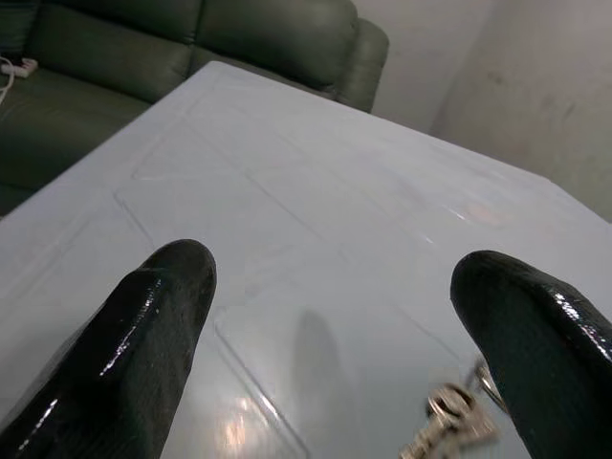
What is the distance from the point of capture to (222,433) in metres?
0.129

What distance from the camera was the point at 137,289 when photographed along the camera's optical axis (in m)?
0.071

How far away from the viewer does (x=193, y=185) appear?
0.272 meters

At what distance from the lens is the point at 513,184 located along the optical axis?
71.1cm

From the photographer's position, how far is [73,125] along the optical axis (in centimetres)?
93.5

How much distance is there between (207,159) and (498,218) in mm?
361

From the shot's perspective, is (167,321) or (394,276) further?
(394,276)

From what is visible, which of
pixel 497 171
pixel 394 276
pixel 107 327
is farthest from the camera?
pixel 497 171

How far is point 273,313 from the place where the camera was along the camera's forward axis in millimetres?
189

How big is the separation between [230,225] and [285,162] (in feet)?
0.503

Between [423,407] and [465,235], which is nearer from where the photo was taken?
[423,407]

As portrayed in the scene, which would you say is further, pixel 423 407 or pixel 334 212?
pixel 334 212

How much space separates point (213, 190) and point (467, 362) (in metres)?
0.197

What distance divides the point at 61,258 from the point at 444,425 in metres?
0.182

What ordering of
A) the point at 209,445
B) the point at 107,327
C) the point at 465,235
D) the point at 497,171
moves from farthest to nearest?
the point at 497,171
the point at 465,235
the point at 209,445
the point at 107,327

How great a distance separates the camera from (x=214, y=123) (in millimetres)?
407

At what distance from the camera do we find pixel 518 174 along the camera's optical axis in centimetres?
80.2

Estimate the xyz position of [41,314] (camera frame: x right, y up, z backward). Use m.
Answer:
(-0.101, -0.033, -0.142)

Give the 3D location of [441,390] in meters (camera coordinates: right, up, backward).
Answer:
(0.061, -0.078, -0.181)

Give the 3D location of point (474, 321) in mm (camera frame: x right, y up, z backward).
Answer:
(40, -23, -93)

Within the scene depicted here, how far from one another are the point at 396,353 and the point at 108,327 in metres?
0.161

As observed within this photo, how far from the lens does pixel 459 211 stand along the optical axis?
0.448m

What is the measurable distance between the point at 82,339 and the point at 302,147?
0.401m
